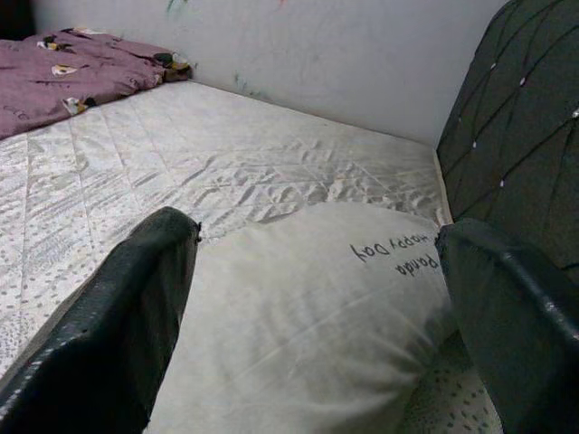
Operator: How far off is the spot at pixel (469, 202) from the spot at pixel (314, 417)? Use cm. No need to be exact. Tell me briefly.
Robot: About 69 cm apart.
Operator: I'd like to know the distance between the spot at pixel (281, 148) and the spot at pixel (234, 373). Use cm. No need to be exact. Tell me briefly.
Robot: Approximately 86 cm.
Operator: Report the depth value at the spot at pixel (238, 176). Use cm. No need to be exact. Tell me briefly.
Robot: 92 cm, roughly.
